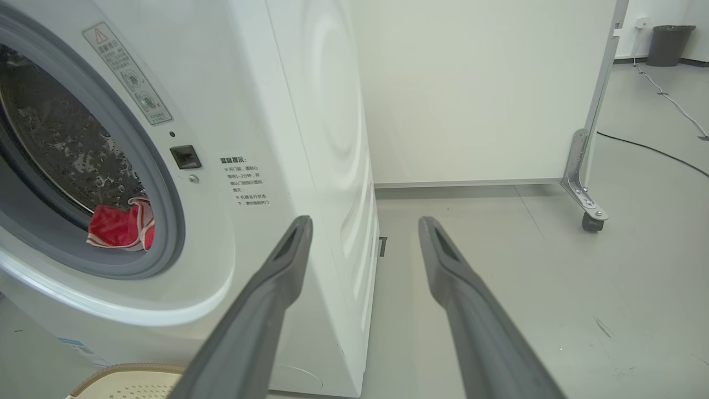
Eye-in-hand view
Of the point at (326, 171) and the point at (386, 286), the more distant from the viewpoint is the point at (386, 286).
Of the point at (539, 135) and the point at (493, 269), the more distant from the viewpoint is the point at (539, 135).
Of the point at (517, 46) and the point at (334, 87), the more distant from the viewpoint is the point at (517, 46).
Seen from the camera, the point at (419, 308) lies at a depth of 57.8 centimetres.
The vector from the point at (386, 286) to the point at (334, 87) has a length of 46.5 centimetres.
